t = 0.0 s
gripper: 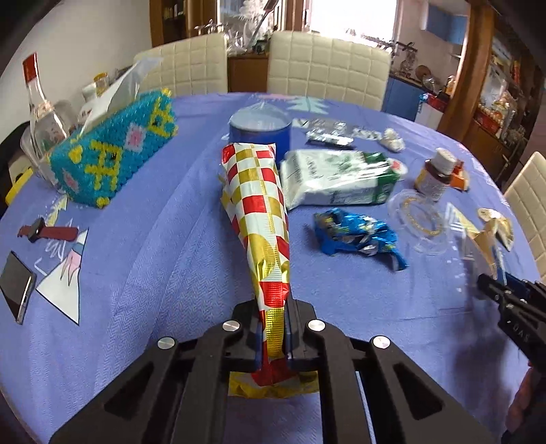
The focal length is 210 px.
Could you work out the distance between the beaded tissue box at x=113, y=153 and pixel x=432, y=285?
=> 37.7 cm
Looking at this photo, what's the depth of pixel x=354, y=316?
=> 13.7 cm
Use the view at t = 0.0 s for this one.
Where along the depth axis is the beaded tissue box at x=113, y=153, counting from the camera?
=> 18.9 cm
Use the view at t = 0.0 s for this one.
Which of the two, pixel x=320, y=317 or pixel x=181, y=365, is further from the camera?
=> pixel x=320, y=317
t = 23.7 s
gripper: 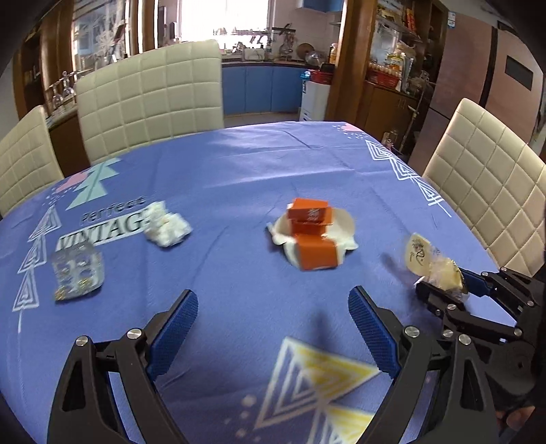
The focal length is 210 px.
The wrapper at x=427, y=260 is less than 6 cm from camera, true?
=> no
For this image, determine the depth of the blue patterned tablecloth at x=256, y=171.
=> 25.9 cm
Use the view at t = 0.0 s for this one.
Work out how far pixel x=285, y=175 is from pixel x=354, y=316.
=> 14.1 cm
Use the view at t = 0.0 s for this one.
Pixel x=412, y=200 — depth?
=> 21.9 cm
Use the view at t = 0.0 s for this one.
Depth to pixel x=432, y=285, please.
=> 15.0 cm
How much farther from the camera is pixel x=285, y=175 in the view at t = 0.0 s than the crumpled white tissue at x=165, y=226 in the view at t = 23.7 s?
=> 3.6 cm
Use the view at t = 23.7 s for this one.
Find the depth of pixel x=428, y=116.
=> 108.6 cm
